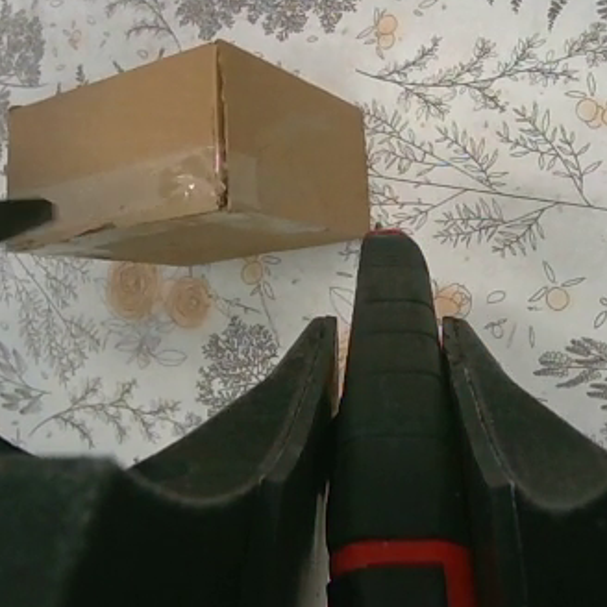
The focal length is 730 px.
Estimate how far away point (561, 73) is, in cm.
29.9
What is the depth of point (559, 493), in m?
0.065
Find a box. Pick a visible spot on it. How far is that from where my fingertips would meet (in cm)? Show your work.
Where the fingertips would meet: at (393, 337), depth: about 14.9 cm
Box: at (204, 156), depth: about 24.5 cm
Ahead = object depth - fingertip depth = 24.5 - 14.9 = 9.6 cm
Right of the fingertips: about -6.4 cm
Down from the fingertips: about -4.8 cm
Total distance = sqrt(ahead^2 + right^2 + down^2) = sqrt(9.6^2 + (-6.4)^2 + (-4.8)^2) = 12.5 cm
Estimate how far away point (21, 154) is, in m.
0.286
